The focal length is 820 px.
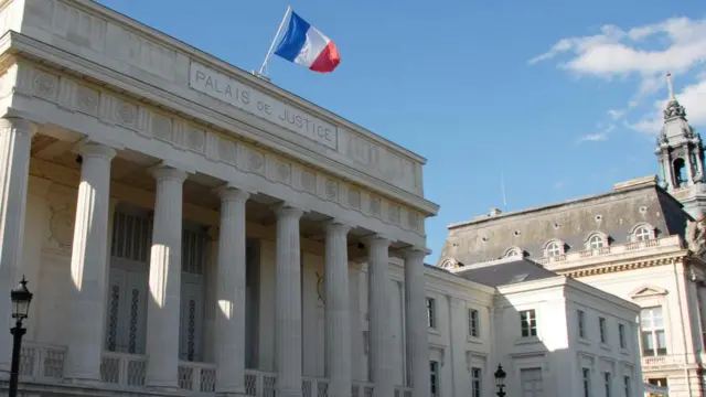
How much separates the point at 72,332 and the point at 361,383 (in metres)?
11.6

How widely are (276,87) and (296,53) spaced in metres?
2.16

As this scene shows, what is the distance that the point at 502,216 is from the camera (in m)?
68.4

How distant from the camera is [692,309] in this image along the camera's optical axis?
56375 millimetres

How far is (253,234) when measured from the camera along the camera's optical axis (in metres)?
29.6

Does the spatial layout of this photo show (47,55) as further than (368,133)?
No

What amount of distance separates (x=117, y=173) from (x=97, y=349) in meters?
6.72

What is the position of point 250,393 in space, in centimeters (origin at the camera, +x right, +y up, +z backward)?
(-306, -584, -2472)

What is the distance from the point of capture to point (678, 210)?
64750 millimetres

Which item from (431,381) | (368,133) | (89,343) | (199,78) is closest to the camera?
(89,343)

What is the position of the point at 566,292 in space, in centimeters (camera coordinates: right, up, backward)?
(1076, -476, -4153)

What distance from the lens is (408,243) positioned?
3142 centimetres

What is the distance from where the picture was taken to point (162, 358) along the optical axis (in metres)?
21.4

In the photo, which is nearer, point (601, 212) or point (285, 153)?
point (285, 153)

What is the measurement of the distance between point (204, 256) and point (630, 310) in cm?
2953

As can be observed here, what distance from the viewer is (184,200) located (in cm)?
2731

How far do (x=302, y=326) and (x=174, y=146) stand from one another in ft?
33.6

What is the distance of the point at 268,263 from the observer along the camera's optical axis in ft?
97.9

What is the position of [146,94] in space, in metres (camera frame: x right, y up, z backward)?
(-5.56, 2.80, -22.14)

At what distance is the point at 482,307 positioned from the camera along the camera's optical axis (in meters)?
43.8

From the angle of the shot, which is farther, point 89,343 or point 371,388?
point 371,388

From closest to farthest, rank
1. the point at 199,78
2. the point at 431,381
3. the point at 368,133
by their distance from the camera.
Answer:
the point at 199,78
the point at 368,133
the point at 431,381

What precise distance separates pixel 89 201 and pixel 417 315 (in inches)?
563
